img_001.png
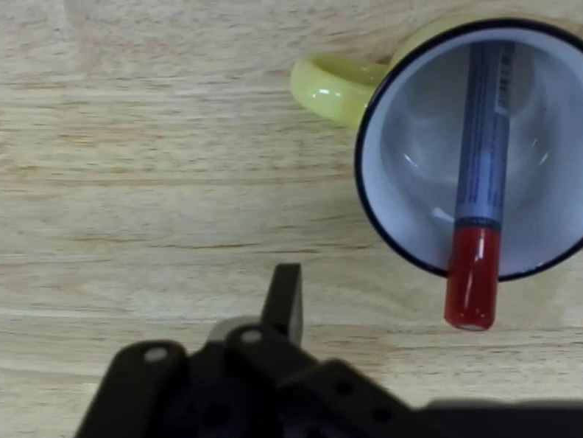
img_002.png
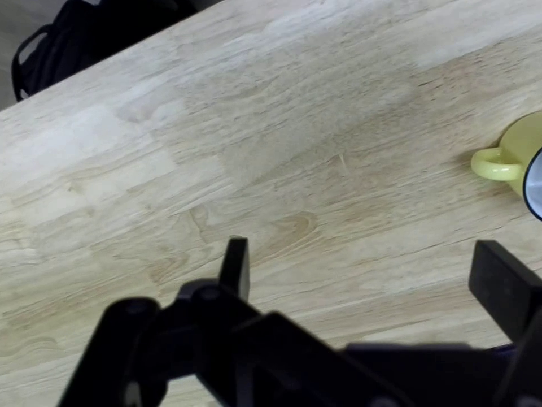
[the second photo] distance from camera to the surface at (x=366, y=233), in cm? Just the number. 49.5
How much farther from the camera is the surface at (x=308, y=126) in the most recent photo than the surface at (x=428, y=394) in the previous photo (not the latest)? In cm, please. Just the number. 10.8
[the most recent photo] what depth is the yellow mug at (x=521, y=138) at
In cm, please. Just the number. 38.5
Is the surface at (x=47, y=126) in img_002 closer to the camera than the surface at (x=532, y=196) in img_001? no
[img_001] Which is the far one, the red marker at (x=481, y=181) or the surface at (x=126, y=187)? surface at (x=126, y=187)
